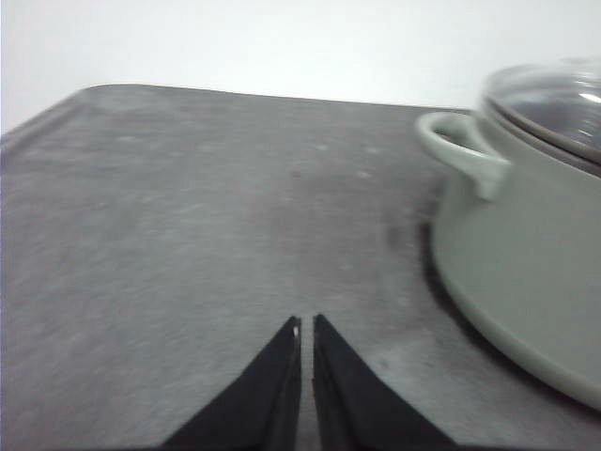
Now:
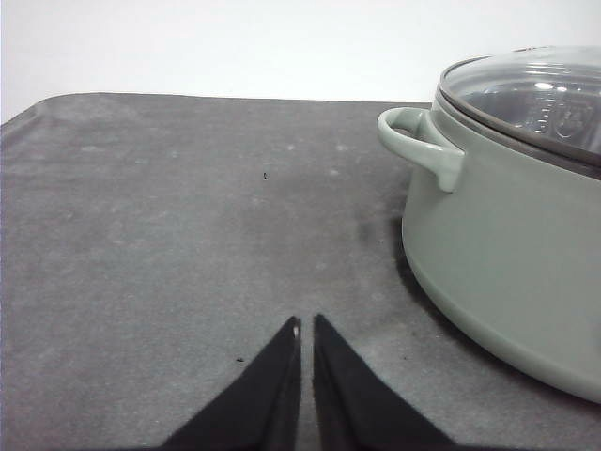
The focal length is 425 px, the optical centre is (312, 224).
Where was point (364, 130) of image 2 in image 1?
[397, 133]
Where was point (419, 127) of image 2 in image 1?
[461, 133]
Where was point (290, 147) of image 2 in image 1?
[321, 147]
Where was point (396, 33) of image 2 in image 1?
[435, 35]
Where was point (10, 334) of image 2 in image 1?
[42, 315]
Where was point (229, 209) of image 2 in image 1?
[258, 205]
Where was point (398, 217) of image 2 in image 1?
[427, 222]
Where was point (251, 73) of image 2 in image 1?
[286, 71]
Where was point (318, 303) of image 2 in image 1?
[342, 305]
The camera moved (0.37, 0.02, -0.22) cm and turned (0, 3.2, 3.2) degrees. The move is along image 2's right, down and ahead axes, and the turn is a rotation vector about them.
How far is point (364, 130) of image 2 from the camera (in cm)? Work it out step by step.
Same point in image 1: (397, 133)
Lens distortion: small
With the camera's turn undone = (397, 133) rotated by (0, -3.2, -3.2) degrees = (367, 130)
Shift in x = 367 − 364 = 3 px, too small to triangulate
Depth by eye ≈ 61.2 cm
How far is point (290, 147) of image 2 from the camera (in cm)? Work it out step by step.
Same point in image 1: (321, 147)
Lens distortion: small
With the camera's turn undone = (321, 147) rotated by (0, -3.2, -3.2) degrees = (293, 147)
Shift in x = 293 − 290 = 3 px, too small to triangulate
Depth by eye ≈ 54.4 cm
